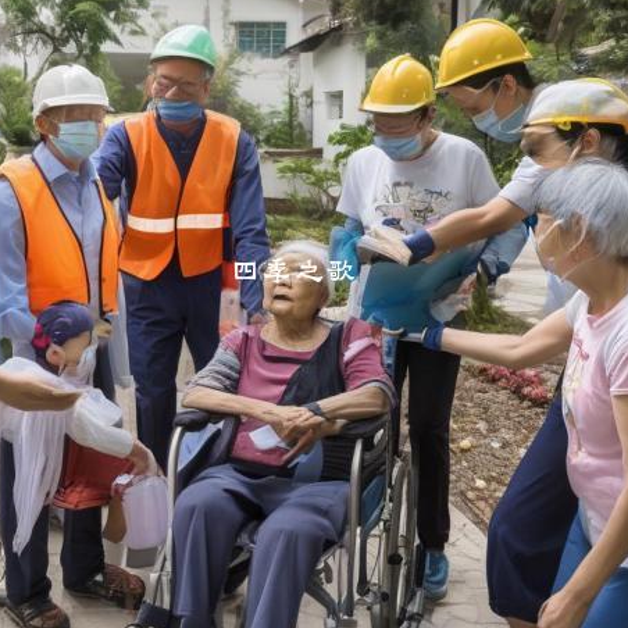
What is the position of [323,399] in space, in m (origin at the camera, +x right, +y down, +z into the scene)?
(0.03, 0.26, 2.82)

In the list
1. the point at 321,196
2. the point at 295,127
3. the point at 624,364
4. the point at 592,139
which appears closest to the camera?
the point at 624,364

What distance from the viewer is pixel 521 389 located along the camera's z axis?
6.18m

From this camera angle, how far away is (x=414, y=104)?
306cm

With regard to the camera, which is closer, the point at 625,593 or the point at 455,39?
the point at 625,593

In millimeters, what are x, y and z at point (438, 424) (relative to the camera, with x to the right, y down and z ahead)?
(431, 383, 3297)

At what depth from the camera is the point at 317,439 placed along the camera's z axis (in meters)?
2.73

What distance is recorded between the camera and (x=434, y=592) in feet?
11.3

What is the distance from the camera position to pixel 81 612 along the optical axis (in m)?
3.29

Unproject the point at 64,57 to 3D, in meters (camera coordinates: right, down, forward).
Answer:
(-4.67, -4.80, 17.10)

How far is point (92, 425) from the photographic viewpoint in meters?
2.81

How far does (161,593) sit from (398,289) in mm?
1255

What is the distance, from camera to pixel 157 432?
3589 mm

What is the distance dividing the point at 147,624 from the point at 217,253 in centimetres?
158

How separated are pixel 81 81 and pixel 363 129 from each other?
11.6 metres

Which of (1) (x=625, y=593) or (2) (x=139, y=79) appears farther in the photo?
(2) (x=139, y=79)

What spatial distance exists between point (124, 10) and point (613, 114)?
54.6ft

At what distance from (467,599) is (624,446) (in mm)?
1864

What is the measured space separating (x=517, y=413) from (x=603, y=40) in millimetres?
9174

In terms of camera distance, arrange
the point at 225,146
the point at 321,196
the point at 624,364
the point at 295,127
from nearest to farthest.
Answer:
the point at 624,364 → the point at 225,146 → the point at 321,196 → the point at 295,127

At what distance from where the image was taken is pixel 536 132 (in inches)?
99.7

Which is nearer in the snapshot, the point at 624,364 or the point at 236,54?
the point at 624,364

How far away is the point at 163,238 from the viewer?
3513 millimetres
